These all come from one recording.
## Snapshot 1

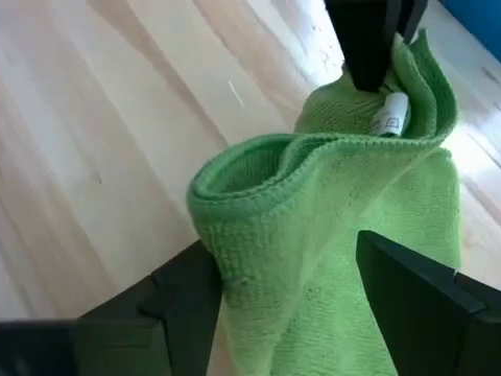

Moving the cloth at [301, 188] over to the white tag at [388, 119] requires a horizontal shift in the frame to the right.
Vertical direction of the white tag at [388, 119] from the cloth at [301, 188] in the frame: up
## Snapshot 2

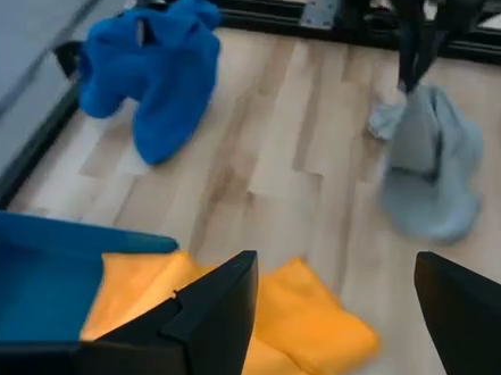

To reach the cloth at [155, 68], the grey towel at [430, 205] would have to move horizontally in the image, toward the left.
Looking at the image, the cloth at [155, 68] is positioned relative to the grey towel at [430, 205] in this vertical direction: up.
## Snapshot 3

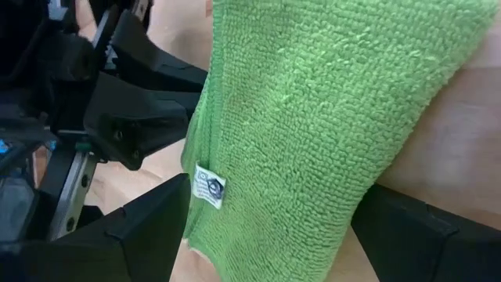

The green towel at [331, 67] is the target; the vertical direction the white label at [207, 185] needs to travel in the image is up.
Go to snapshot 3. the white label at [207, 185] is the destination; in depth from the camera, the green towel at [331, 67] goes farther
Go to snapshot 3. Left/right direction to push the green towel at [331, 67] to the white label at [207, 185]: left.
